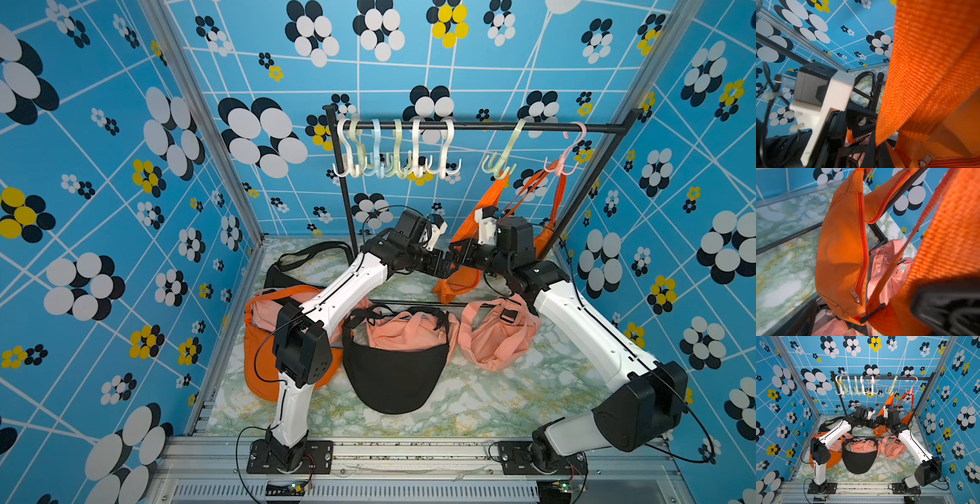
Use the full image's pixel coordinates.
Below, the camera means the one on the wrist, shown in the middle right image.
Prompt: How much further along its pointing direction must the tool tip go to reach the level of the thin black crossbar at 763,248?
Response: approximately 6.9 inches

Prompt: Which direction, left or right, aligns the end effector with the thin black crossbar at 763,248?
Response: left

